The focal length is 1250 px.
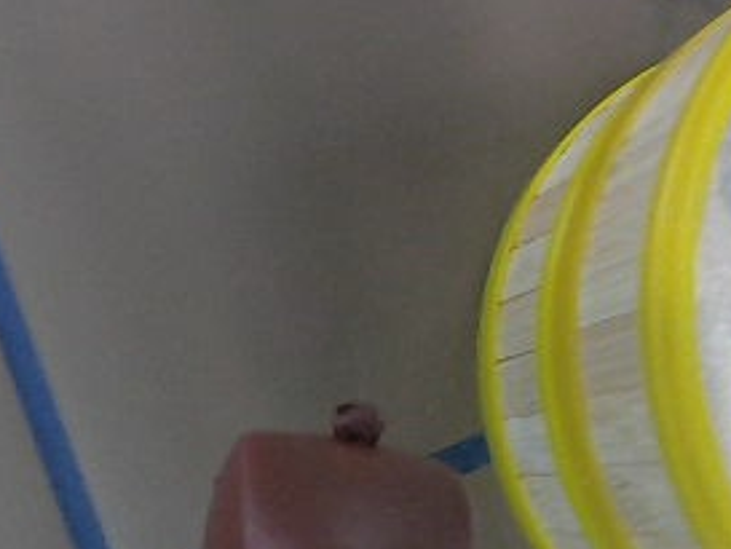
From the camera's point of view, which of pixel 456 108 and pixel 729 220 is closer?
pixel 729 220

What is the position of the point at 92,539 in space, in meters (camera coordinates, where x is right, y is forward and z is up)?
(-0.083, 0.371, -0.080)

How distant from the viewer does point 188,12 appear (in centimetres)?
39.8

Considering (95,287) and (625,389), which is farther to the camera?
(95,287)

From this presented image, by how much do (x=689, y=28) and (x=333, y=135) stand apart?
0.417 feet

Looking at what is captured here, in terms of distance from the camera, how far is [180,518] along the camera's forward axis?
37.9 cm

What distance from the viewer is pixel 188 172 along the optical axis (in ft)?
1.285

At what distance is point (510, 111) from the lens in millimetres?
416

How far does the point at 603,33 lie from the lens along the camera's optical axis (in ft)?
1.397

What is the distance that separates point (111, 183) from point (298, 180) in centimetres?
5.9

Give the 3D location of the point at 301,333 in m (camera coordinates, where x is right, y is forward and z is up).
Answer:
(-0.020, 0.393, -0.019)

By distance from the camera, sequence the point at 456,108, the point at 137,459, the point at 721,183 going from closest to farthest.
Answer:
the point at 721,183, the point at 137,459, the point at 456,108

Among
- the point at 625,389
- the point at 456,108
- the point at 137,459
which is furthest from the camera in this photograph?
the point at 456,108

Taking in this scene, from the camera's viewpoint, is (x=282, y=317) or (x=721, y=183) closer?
(x=721, y=183)

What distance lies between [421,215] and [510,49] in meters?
0.063

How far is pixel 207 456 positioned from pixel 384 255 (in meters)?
0.085

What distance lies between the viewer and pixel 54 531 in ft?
1.213

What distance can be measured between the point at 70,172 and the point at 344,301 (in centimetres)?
9.5

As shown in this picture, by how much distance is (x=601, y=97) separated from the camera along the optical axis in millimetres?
423

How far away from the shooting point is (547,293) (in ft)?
1.149

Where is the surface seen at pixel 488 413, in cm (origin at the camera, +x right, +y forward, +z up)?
(3.8, 39.4, -4.3)

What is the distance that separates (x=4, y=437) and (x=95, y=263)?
60 mm

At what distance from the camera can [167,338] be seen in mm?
384
